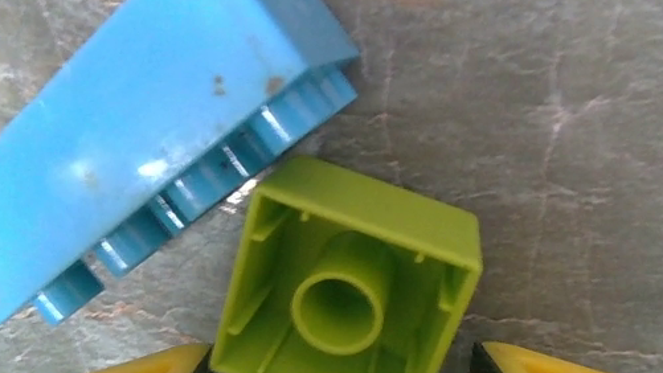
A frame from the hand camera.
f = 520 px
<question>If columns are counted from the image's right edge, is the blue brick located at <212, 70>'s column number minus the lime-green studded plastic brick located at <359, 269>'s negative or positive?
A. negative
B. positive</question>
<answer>B</answer>
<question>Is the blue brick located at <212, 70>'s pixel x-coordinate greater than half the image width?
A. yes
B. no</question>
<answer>B</answer>
